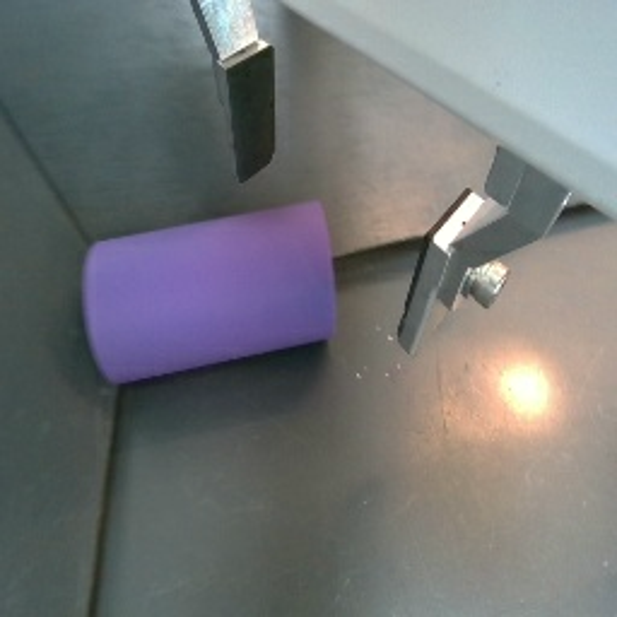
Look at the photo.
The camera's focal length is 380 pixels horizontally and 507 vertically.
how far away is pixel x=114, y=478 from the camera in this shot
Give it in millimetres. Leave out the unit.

156

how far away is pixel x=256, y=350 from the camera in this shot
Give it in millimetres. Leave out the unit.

167

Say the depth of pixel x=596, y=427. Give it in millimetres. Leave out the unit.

161

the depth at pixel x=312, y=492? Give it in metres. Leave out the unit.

0.151

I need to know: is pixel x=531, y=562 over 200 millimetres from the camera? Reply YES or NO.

NO

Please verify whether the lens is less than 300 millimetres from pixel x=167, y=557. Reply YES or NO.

YES

